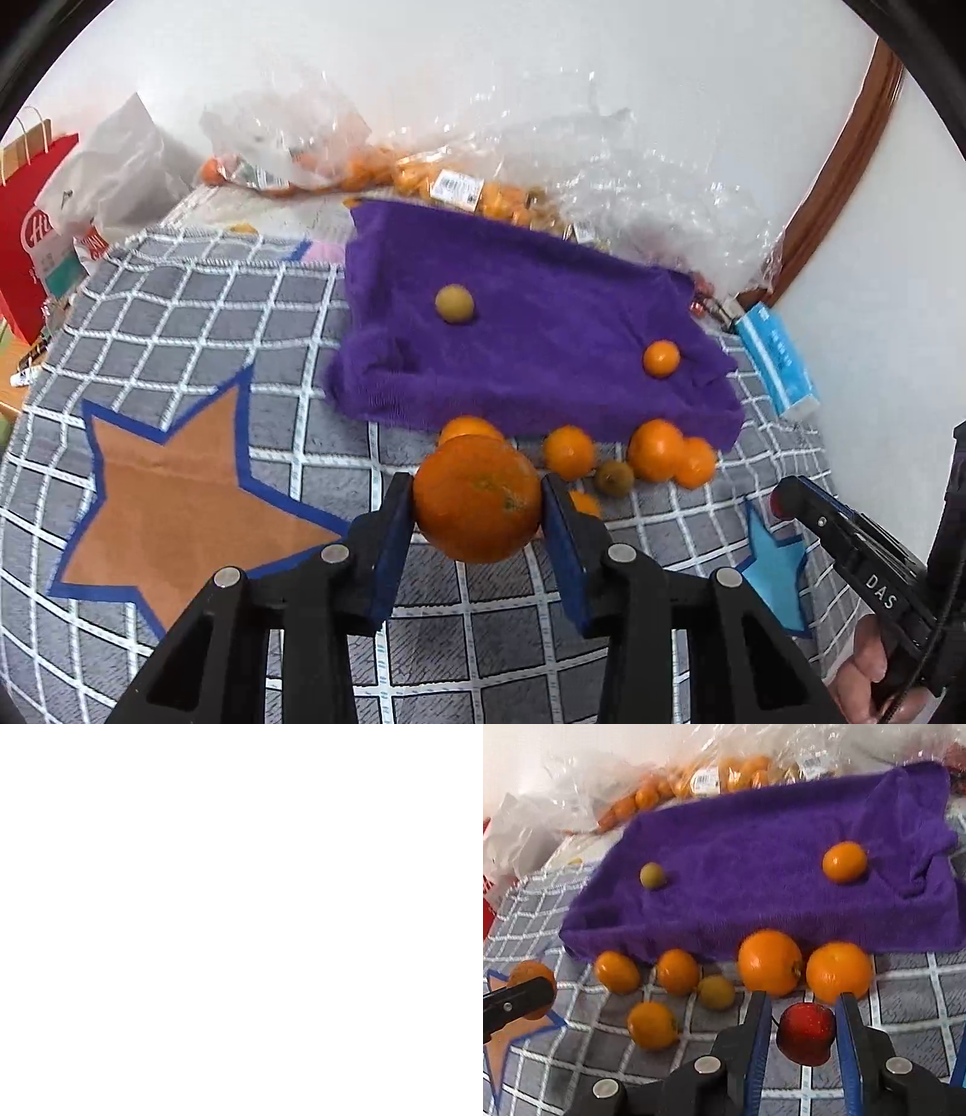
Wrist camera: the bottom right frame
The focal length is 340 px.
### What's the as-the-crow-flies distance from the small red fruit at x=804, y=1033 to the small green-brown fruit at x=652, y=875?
263 mm

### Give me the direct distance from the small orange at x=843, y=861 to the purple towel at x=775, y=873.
70 mm

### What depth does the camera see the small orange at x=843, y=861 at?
247 mm

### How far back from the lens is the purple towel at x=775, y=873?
299 mm

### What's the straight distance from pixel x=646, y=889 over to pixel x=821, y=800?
213 mm

